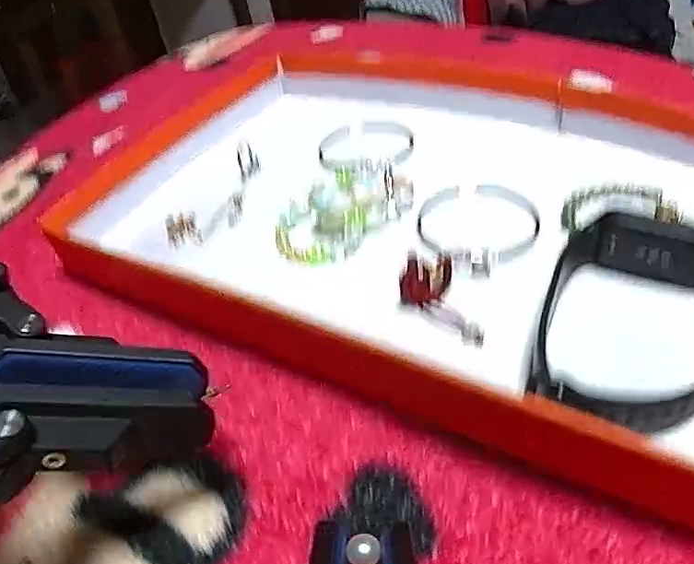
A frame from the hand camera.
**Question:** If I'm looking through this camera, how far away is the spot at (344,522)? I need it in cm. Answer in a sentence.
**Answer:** I'd say 14.0 cm.

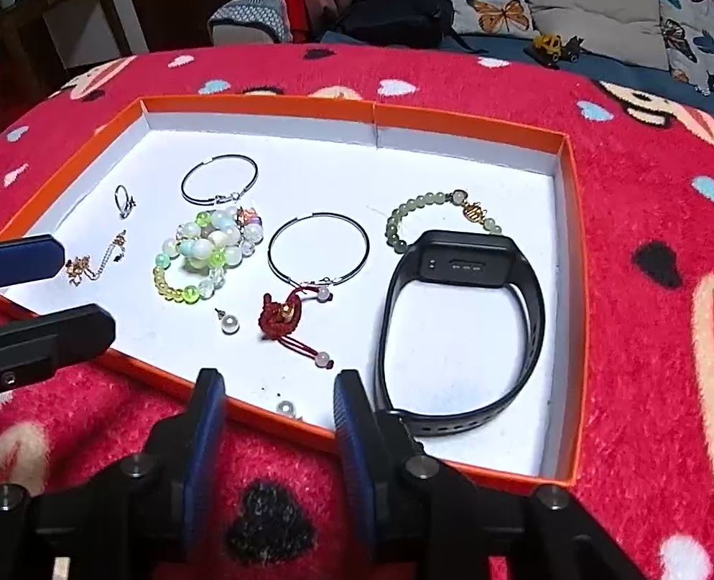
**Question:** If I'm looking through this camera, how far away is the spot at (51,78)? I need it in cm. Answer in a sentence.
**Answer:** I'd say 218.9 cm.

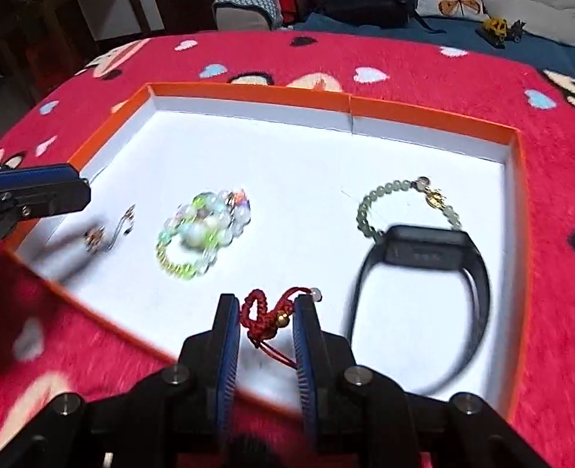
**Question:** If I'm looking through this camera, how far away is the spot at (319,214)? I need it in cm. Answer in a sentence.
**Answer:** I'd say 20.7 cm.

